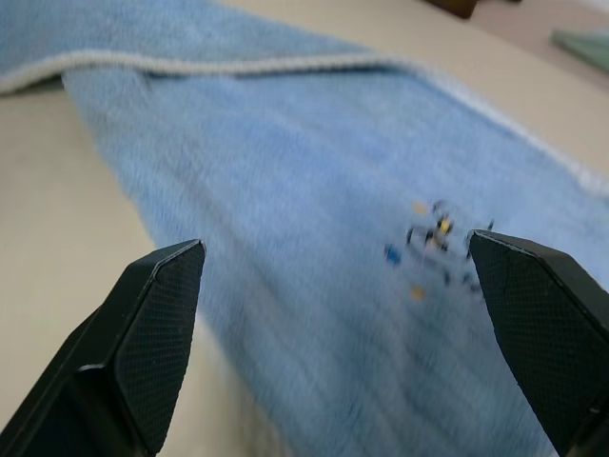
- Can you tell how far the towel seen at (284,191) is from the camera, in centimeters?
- I'd estimate 17.4 centimeters.
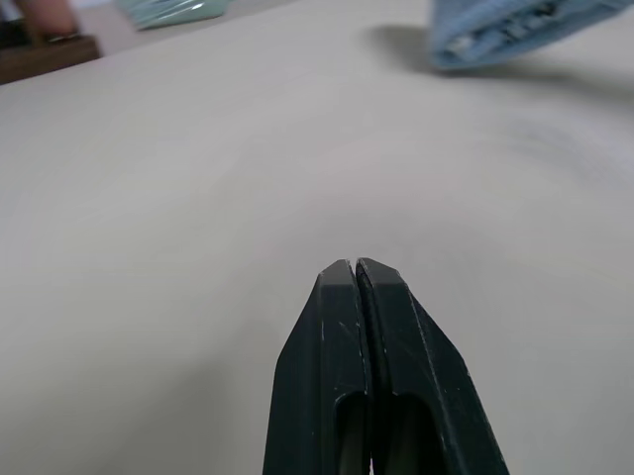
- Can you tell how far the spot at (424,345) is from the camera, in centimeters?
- I'd estimate 6.4 centimeters.
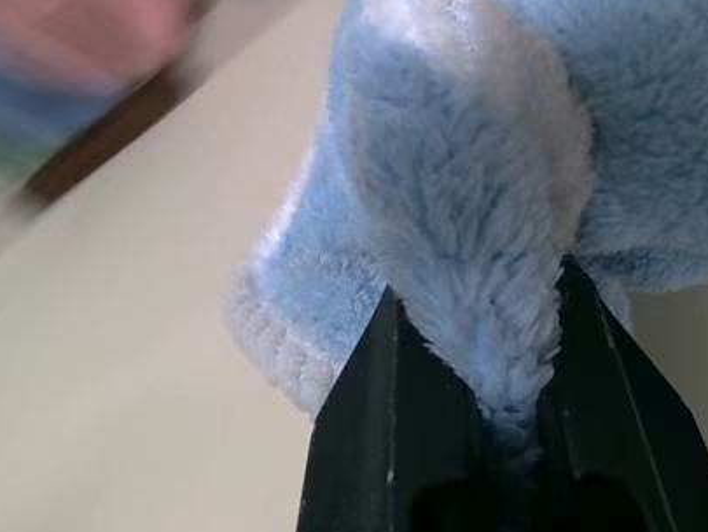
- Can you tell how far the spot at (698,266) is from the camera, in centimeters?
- I'd estimate 8.4 centimeters.
